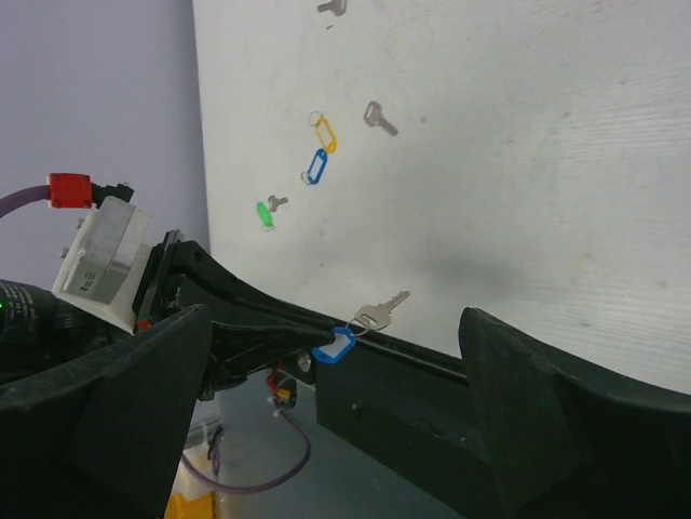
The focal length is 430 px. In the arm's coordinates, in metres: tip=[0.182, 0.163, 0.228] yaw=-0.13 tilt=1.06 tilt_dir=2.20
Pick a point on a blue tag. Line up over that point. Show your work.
Blue tag: pixel (327, 354)
Where the gripper would land: (595, 248)
Error right in the image ≈ -0.123 m
Error up in the image ≈ -0.082 m
Image right, in the arm's axes = (cos(yaw), sin(yaw)) = (cos(-0.13), sin(-0.13)) = (0.992, -0.130)
Image up, in the arm's axes = (-sin(yaw), cos(yaw)) = (0.130, 0.992)
Move = error right * image right + error up * image up = -0.123 * (0.992, -0.130) + (-0.082) * (0.130, 0.992) = (-0.133, -0.065) m
Target = tip + move = (0.182, 0.163) + (-0.133, -0.065) = (0.049, 0.098) m
Distance to move = sqrt((-0.133)^2 + (-0.065)^2) = 0.148 m
Already lined up (within 0.02 m)? 0.148 >= 0.02, so no
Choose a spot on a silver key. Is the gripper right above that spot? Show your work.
Silver key: pixel (373, 116)
Where the gripper would land: (595, 248)
Error right in the image ≈ -0.227 m
Error up in the image ≈ 0.110 m
Image right, in the arm's axes = (cos(yaw), sin(yaw)) = (cos(-0.13), sin(-0.13)) = (0.992, -0.130)
Image up, in the arm's axes = (-sin(yaw), cos(yaw)) = (0.130, 0.992)
Move = error right * image right + error up * image up = -0.227 * (0.992, -0.130) + 0.110 * (0.130, 0.992) = (-0.211, 0.139) m
Target = tip + move = (0.182, 0.163) + (-0.211, 0.139) = (-0.029, 0.302) m
Distance to move = sqrt((-0.211)^2 + 0.139^2) = 0.253 m
Lined up (within 0.02 m)? 0.253 >= 0.02, so no
